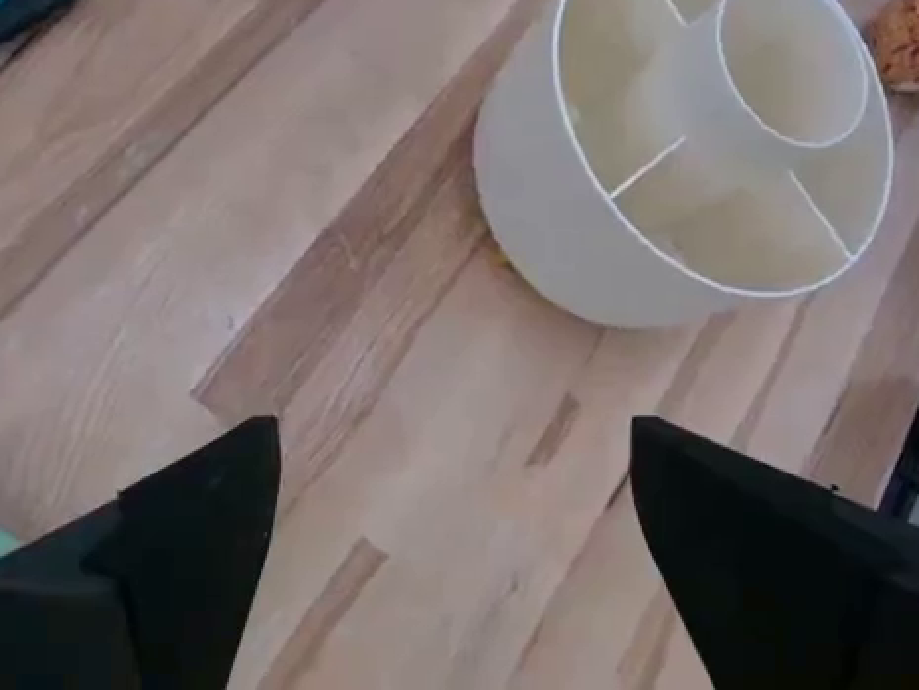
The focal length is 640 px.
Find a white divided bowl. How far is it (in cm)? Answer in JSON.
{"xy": [692, 139], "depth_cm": 22.2}
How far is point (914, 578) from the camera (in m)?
0.057
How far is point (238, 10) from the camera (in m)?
0.283
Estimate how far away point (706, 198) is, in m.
0.241
